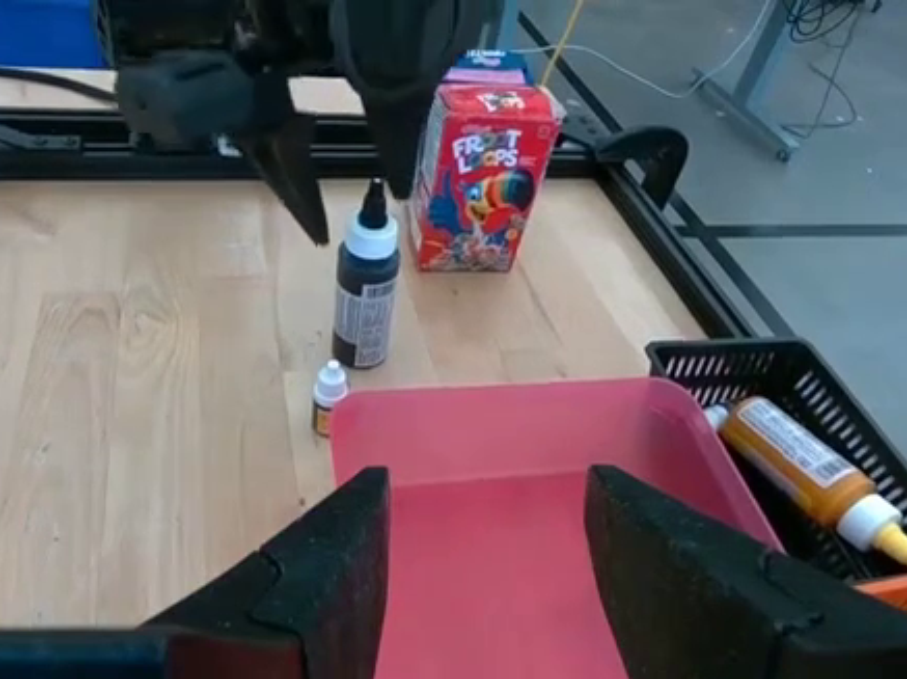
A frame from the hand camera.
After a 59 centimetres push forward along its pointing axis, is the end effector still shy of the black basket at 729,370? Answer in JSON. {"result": false}
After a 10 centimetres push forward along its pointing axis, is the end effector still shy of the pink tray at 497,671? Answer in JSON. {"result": true}
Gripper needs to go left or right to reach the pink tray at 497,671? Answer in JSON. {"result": "right"}
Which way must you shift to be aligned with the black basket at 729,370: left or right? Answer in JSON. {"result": "right"}
